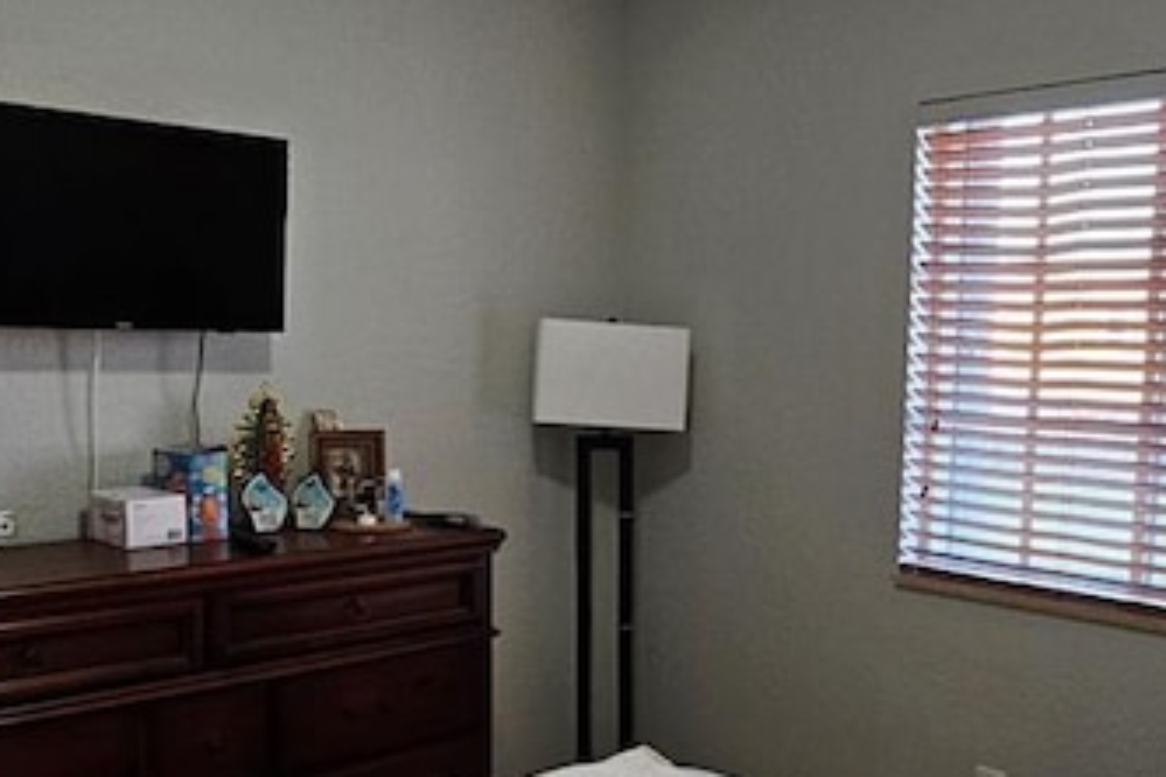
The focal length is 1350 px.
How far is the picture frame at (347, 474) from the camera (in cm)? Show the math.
Edge pixels: (346, 426), (346, 513)
Real size ≈ 21.7 cm
Size in pixels = 513 - 426 = 87 px
Depth = focal length * real size / size in pixels = 1350 * 21.7 / 87 = 336.7 cm
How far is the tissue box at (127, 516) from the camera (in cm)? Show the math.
Edge pixels: (80, 523), (187, 514)
Real size ≈ 23.3 cm
Size in pixels = sqrt((187 - 80)^2 + (523 - 514)^2) = 107 px
Depth = focal length * real size / size in pixels = 1350 * 23.3 / 107 = 294.0 cm
